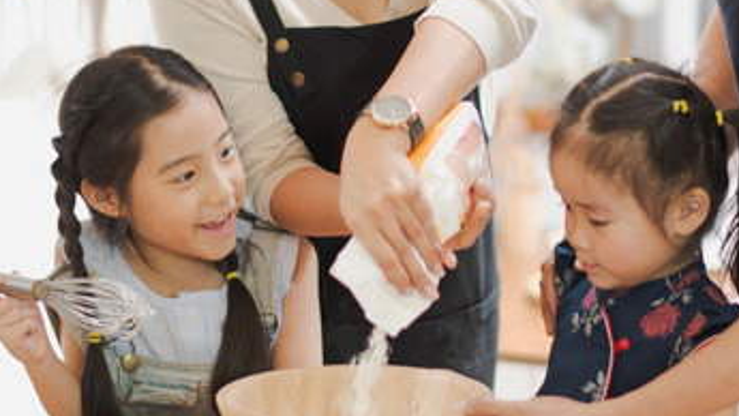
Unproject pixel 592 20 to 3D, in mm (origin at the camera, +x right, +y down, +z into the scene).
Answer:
(519, -436, 4048)

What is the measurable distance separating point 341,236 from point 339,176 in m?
0.17

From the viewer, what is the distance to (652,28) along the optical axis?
4.12 m

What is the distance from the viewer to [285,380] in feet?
5.18

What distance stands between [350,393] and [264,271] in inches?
11.5

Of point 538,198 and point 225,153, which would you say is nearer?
point 225,153

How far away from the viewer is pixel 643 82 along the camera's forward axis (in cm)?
163

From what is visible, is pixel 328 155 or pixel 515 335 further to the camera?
pixel 515 335

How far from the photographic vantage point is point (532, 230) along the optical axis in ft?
11.6

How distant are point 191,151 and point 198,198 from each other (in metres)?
0.05

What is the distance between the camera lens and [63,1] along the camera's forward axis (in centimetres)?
255

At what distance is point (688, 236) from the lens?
1633 mm

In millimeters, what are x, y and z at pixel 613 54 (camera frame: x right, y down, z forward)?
(571, -357, 4066)

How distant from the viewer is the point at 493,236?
2005 millimetres

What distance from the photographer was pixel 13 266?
8.29ft

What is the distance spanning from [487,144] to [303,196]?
0.64 ft

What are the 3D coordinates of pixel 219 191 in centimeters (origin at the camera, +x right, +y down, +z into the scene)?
(-15, -2, 174)

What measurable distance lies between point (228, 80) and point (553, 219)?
6.77 ft

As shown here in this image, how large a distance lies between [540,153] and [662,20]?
45 cm

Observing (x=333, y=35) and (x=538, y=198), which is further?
(x=538, y=198)

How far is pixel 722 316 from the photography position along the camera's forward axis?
1.61 metres
